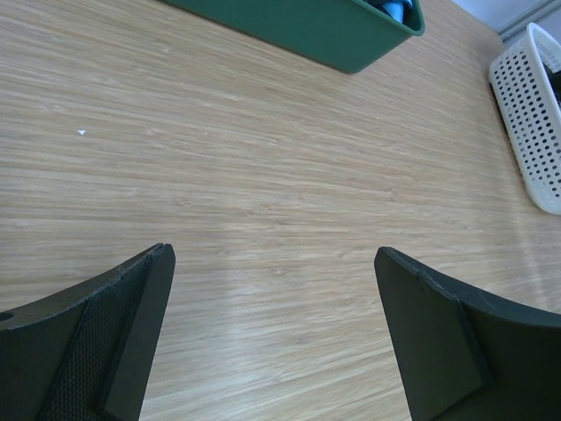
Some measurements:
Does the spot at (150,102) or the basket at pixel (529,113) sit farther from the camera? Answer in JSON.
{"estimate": "basket at pixel (529,113)"}
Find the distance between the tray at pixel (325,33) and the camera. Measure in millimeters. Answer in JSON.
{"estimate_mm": 321}
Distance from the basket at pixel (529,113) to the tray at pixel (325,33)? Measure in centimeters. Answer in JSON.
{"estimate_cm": 45.8}
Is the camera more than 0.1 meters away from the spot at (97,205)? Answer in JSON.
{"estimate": true}
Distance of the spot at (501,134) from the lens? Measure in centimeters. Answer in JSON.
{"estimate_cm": 60.8}
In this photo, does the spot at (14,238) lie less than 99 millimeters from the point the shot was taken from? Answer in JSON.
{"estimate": false}
